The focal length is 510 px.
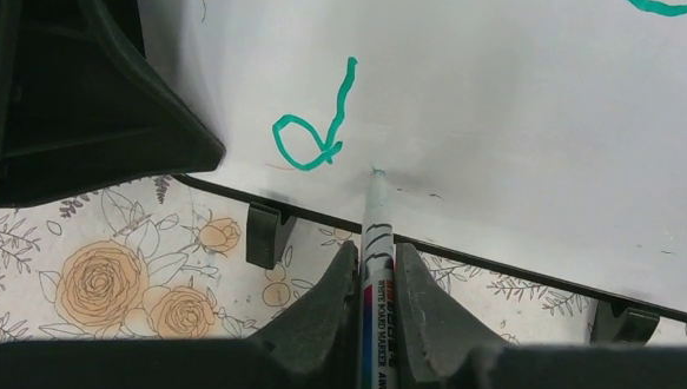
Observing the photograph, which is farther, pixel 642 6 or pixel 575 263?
pixel 575 263

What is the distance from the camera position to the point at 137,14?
18.0 cm

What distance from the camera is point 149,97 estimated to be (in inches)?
6.50

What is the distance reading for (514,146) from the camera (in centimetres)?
17.8

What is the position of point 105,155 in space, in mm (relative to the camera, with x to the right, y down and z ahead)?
(-80, -13, 178)

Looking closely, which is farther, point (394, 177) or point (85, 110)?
point (394, 177)

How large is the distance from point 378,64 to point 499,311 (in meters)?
0.131

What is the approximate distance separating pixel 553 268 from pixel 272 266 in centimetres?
12.0

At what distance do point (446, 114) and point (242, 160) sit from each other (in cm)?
8.7

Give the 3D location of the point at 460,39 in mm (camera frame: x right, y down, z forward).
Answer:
(37, -49, 157)

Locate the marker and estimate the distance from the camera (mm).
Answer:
[374, 316], 121 mm

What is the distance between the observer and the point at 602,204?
0.185 m

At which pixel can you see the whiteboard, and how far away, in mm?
(586, 117), 164 mm

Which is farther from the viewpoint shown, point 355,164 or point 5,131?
point 355,164

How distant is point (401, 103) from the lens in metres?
0.177

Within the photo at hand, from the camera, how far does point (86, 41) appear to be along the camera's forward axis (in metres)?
0.137

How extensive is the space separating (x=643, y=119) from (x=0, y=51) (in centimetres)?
18.0

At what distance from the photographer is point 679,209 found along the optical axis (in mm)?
178

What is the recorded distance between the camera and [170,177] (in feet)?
0.831
